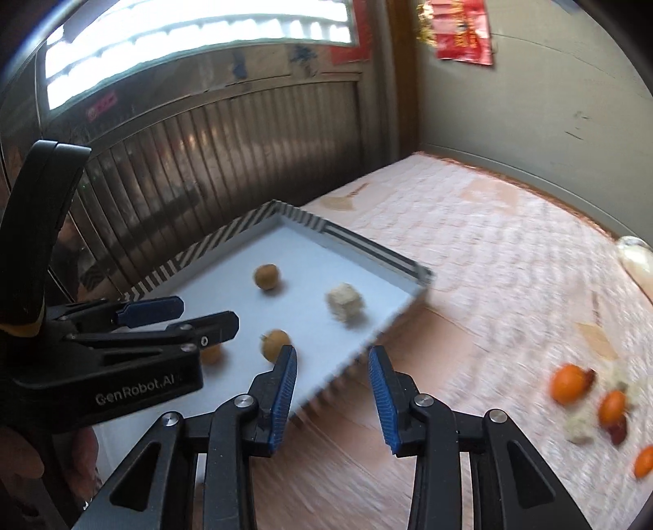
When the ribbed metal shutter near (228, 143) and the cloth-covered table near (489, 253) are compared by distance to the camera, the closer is the cloth-covered table.
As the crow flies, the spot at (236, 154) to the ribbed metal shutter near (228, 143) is 26 mm.
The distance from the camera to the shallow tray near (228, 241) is 287 mm.
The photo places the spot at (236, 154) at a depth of 356 mm.
